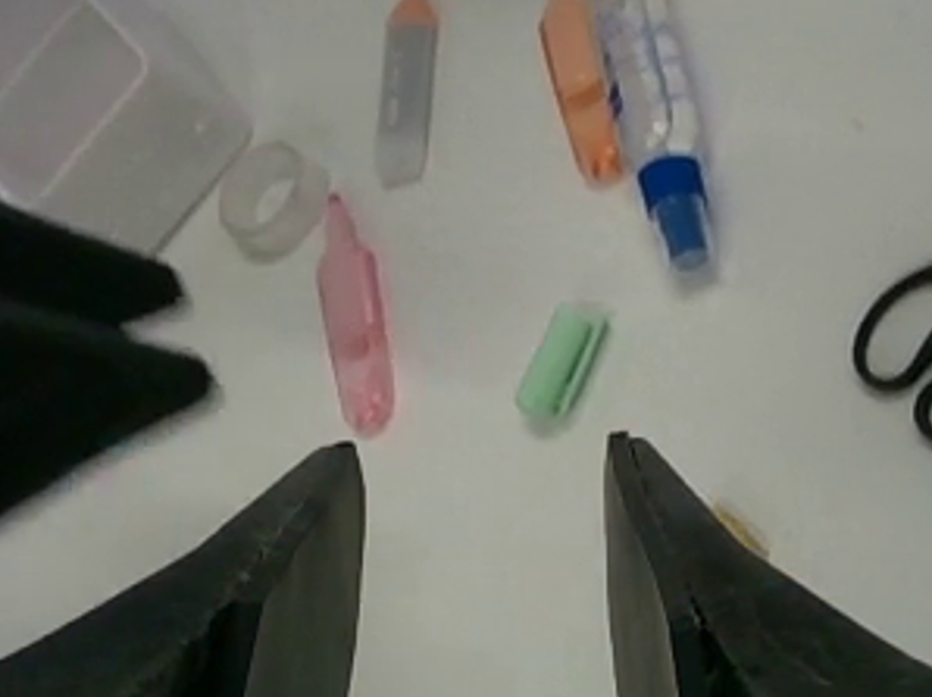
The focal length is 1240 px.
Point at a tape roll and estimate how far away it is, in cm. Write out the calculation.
Location: (270, 195)
Opposite edges: (232, 237), (310, 160)
Apparent span = sqrt((310 - 232)**2 + (237 - 160)**2) = 110 px
Real span ~ 5.1 cm
Depth = focal length * real span / apparent span = 1240 * 5.1 / 110 = 57.5 cm
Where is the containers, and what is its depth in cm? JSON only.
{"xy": [20, 64], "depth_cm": 61.8}
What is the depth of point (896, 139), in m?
0.415
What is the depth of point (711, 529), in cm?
11.2
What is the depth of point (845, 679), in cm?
7.8
